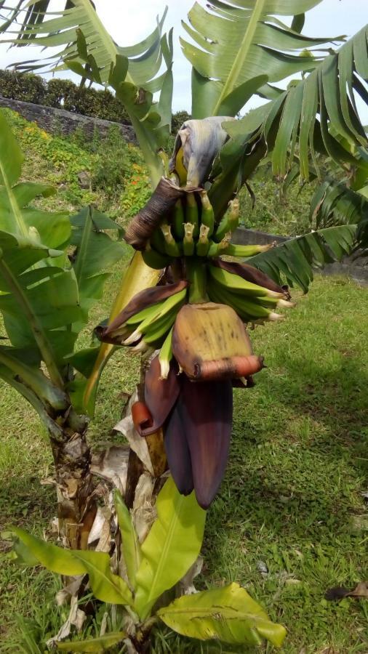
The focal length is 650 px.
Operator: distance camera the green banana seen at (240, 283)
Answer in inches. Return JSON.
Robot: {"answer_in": 47.9}
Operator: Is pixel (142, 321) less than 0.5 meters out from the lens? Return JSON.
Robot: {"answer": false}
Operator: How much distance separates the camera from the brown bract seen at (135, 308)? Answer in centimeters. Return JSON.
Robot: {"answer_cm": 120.7}
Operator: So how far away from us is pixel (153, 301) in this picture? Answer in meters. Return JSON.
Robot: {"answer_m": 1.216}
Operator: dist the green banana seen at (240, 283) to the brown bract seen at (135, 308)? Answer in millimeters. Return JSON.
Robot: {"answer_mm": 201}
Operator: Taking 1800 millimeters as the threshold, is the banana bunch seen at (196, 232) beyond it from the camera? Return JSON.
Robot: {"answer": false}
